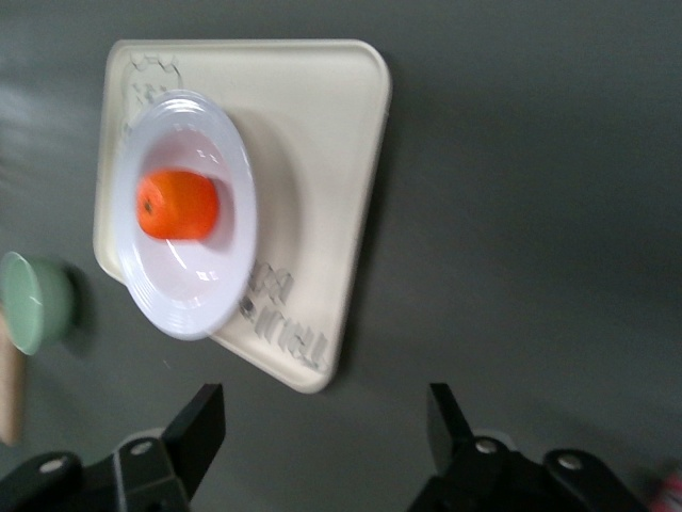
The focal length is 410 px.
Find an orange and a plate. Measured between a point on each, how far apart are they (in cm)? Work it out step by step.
Orange: at (176, 203), depth ≈ 35.0 cm
Plate: at (229, 288), depth ≈ 35.9 cm
Offset in the image plane ≈ 8.5 cm
Depth offset = 35.9 - 35.0 = 0.9 cm
Total distance = sqrt(offset in the image plane^2 + depth offset^2) = sqrt(8.5^2 + 0.9^2) = 8.5 cm
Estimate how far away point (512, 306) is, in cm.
24.7
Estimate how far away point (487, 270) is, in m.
0.255
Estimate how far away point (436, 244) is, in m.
0.273
